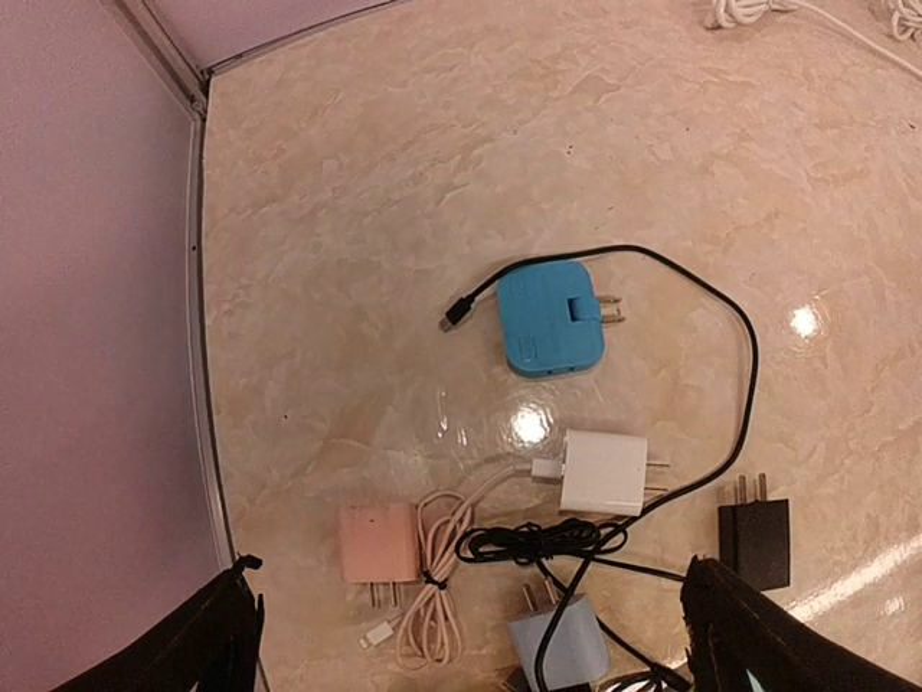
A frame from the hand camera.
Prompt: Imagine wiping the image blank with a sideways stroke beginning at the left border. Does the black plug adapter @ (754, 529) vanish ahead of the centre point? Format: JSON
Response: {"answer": "no"}

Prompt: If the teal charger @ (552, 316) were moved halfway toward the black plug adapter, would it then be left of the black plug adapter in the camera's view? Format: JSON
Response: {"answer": "yes"}

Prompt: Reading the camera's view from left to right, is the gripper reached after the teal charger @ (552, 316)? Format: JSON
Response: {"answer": "no"}

